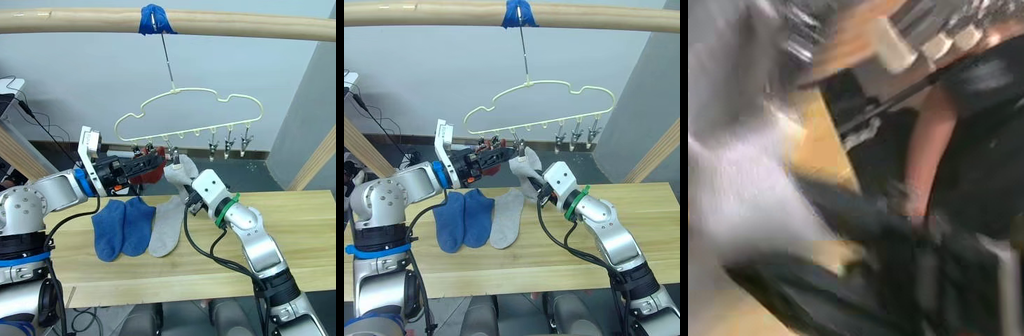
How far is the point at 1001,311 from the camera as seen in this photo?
207 millimetres

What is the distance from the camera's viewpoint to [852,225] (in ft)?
0.674

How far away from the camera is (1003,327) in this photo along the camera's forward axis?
20.6 cm

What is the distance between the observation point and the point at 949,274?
20.9 cm

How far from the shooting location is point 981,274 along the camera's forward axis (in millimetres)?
209
